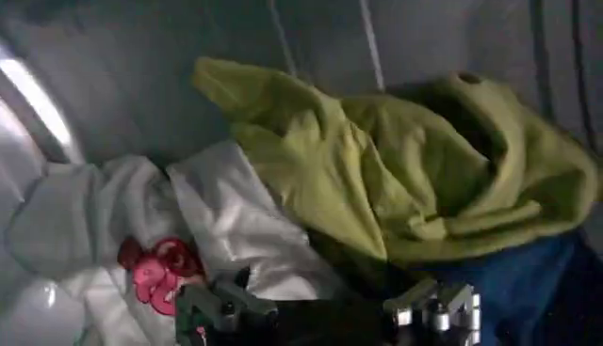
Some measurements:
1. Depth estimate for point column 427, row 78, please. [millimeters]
311 millimeters.
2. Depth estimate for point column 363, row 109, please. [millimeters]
318 millimeters.
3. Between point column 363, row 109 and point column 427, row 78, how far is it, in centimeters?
7 centimeters.
